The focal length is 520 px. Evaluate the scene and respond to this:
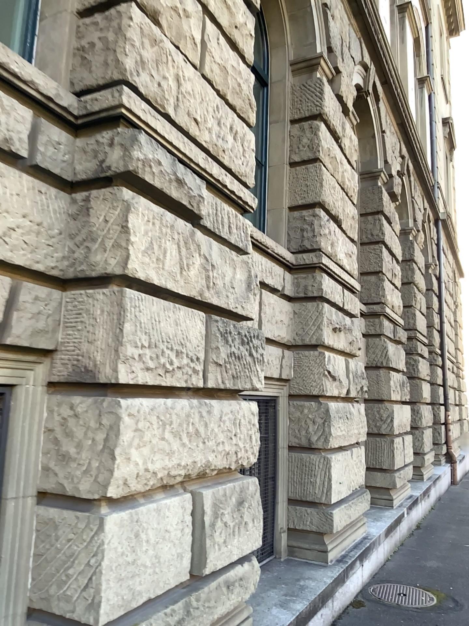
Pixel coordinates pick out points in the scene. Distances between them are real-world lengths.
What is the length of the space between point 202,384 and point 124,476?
0.81 m

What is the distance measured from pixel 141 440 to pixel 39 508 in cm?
54

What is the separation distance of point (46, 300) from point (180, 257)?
0.78 m

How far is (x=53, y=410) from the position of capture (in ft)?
8.00

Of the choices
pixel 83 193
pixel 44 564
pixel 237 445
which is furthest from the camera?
pixel 237 445

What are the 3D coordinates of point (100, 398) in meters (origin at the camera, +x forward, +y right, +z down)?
(2.39, -0.61, 0.42)

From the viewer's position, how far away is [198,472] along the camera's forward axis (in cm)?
295

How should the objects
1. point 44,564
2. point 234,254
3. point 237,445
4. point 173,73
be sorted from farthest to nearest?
point 234,254 > point 237,445 > point 173,73 > point 44,564

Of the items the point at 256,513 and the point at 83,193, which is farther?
the point at 256,513

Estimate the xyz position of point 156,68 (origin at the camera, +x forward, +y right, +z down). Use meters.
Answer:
(2.94, -0.43, -1.34)

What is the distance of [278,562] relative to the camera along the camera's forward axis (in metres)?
4.74

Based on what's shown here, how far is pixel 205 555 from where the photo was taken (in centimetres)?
291

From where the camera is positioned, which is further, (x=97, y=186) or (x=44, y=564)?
(x=97, y=186)

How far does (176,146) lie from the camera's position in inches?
119

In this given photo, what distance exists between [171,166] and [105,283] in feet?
2.58

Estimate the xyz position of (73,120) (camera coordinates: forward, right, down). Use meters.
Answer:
(2.69, -0.82, -0.96)

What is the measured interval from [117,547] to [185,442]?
649 millimetres

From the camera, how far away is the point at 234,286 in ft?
11.8

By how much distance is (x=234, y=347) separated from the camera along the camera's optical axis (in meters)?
3.38

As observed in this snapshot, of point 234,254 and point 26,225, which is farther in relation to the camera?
point 234,254

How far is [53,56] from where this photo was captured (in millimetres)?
2824

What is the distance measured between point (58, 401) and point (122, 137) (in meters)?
1.31

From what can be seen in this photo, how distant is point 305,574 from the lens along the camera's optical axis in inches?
179
